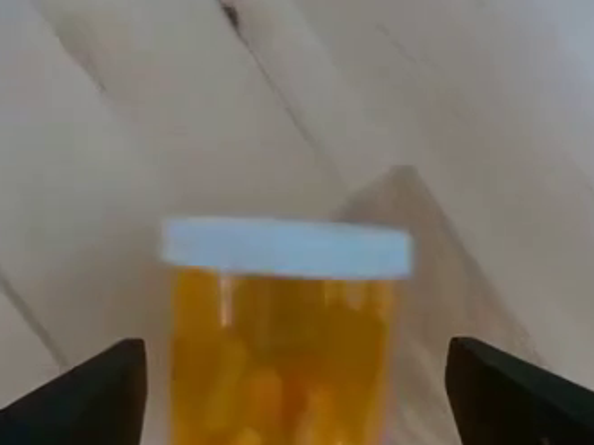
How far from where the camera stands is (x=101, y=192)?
12.7cm

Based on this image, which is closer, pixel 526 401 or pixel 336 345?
pixel 526 401

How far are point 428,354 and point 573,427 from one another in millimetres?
66

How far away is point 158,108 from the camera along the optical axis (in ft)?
0.423

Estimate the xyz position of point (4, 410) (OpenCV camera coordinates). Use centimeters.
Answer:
(-3.8, 2.4, 7.1)

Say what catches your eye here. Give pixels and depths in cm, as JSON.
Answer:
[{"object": "pill bottle", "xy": [282, 420], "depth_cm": 12.0}, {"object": "white cap", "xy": [288, 248], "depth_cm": 12.4}]

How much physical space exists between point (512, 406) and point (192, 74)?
9.3 centimetres

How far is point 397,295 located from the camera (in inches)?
5.34

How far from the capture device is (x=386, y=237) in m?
0.134

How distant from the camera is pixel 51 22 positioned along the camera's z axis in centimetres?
12.6

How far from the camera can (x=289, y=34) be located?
0.438 ft

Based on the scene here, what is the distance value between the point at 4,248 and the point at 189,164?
0.148 feet

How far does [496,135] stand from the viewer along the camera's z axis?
140 millimetres

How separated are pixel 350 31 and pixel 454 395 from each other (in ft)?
0.268

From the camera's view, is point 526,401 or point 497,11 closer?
point 526,401

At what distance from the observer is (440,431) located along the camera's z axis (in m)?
0.137

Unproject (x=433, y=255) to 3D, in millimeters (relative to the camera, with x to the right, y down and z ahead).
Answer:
(31, 8, 137)

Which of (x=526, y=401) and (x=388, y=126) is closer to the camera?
(x=526, y=401)
